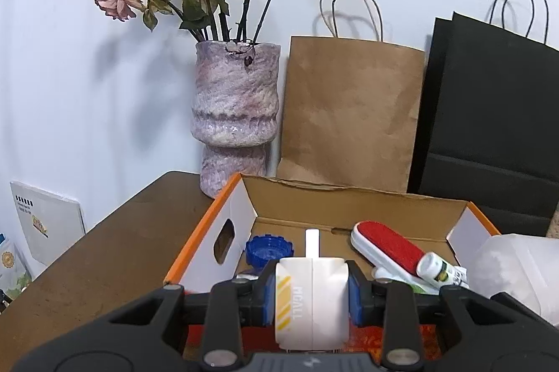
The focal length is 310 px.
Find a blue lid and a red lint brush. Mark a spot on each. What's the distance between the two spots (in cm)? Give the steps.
Blue lid: pixel (269, 248), depth ≈ 33.9 cm
Red lint brush: pixel (390, 250), depth ≈ 34.5 cm
Difference in the image plane ≈ 13.7 cm
Depth difference = 34.5 - 33.9 = 0.6 cm
Total distance = √(difference in the image plane² + depth difference²) = √(13.7² + 0.6²) = 13.7 cm
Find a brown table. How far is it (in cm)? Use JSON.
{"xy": [97, 267], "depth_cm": 28.6}
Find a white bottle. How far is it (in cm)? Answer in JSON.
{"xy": [438, 271], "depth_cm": 28.3}
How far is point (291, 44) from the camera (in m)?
0.443
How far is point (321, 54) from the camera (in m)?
0.431
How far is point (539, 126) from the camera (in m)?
0.360
